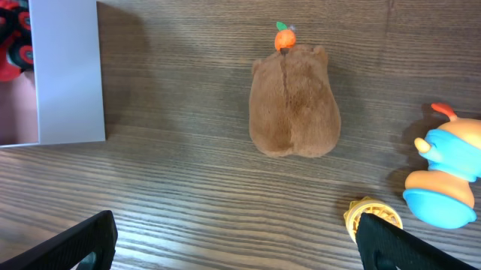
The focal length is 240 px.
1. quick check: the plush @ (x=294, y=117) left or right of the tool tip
right
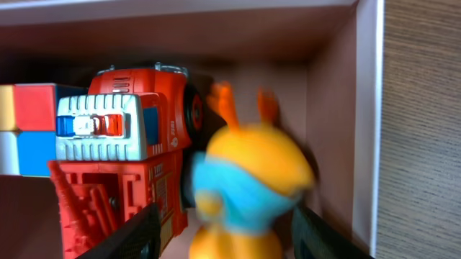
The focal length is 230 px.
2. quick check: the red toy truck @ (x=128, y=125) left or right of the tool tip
left
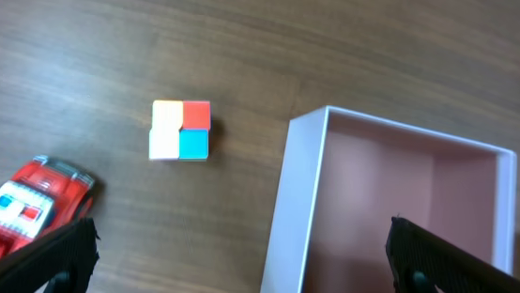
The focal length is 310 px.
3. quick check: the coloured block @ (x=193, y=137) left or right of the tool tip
left
